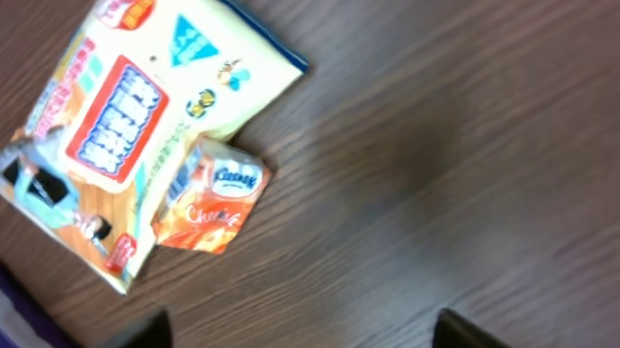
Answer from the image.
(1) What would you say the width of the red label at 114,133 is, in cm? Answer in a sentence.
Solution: The width of the red label at 114,133 is 4.5 cm.
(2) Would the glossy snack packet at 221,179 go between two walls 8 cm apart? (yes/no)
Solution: Yes.
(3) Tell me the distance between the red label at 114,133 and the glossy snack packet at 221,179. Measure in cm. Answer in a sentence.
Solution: The estimated distance from the glossy snack packet at 221,179 to the red label at 114,133 is 8.6 cm.
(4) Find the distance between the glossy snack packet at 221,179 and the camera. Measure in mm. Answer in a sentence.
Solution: The range from the camera to the glossy snack packet at 221,179 is 225 mm.
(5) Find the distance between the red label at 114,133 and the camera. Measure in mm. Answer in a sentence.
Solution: The distance between the lens and the red label at 114,133 is 245 mm.
